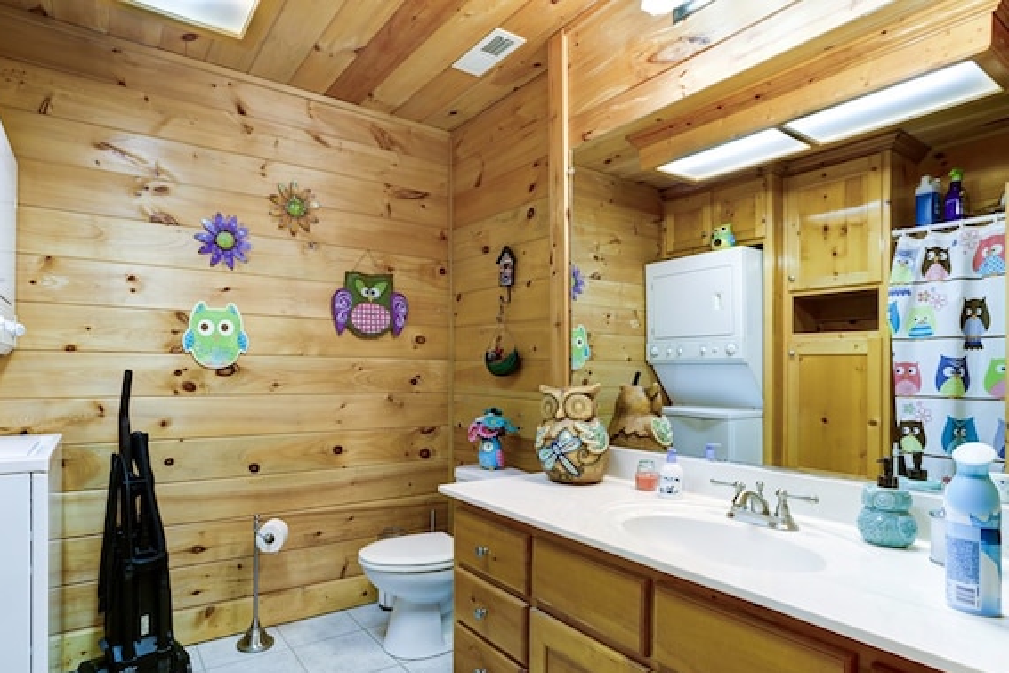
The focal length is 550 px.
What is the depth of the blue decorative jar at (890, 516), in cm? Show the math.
Edge pixels: (888, 487), (888, 548)
True size ≈ 13.0 cm
Apparent size = 548 - 487 = 61 px
Depth = focal length × true size / apparent size = 550 × 13.0 / 61 = 117.2 cm
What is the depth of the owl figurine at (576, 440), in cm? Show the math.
Edge pixels: (572, 386), (572, 485)
True size ≈ 32.9 cm
Apparent size = 485 - 386 = 99 px
Depth = focal length × true size / apparent size = 550 × 32.9 / 99 = 182.8 cm
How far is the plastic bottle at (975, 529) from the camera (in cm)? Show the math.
Edge pixels: (972, 442), (972, 615)
True size ≈ 27.3 cm
Apparent size = 615 - 442 = 173 px
Depth = focal length × true size / apparent size = 550 × 27.3 / 173 = 86.8 cm
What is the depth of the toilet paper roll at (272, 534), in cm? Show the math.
Edge pixels: (272, 518), (272, 554)
True size ≈ 15.6 cm
Apparent size = 554 - 518 = 36 px
Depth = focal length × true size / apparent size = 550 × 15.6 / 36 = 238.3 cm
